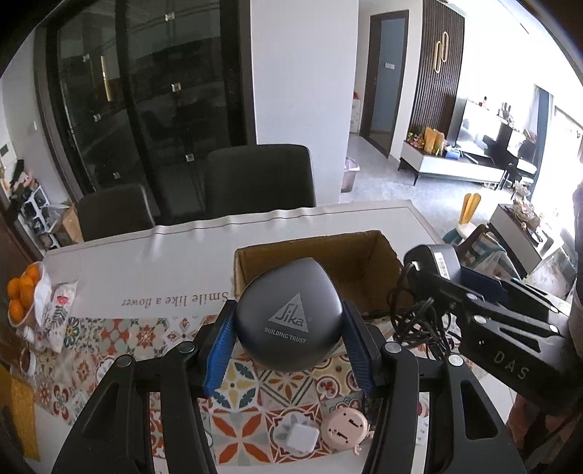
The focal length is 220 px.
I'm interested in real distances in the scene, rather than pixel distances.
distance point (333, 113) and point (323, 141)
198 millimetres.

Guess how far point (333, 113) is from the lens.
1144 millimetres.

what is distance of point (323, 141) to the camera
1280 millimetres.

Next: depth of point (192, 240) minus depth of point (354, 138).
-2512 millimetres.

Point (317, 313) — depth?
86 millimetres.

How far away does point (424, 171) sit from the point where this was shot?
1954 millimetres.

